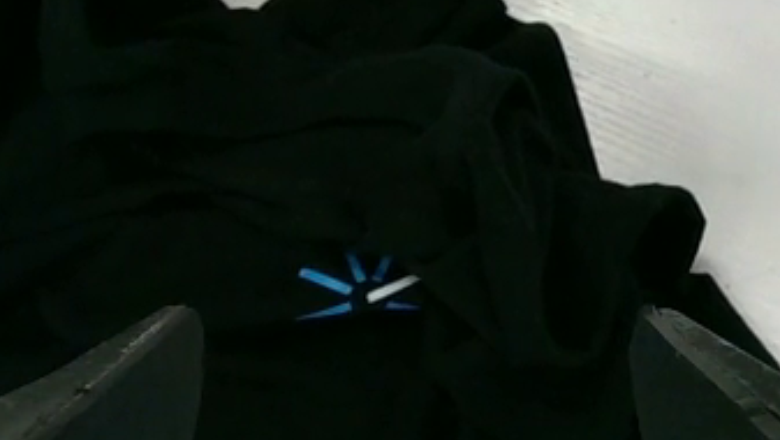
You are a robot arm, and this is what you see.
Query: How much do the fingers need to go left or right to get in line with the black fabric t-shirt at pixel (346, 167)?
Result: Maybe 0.9 inches to the left.
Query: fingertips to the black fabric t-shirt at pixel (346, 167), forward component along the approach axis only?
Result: Roughly 5.1 inches.
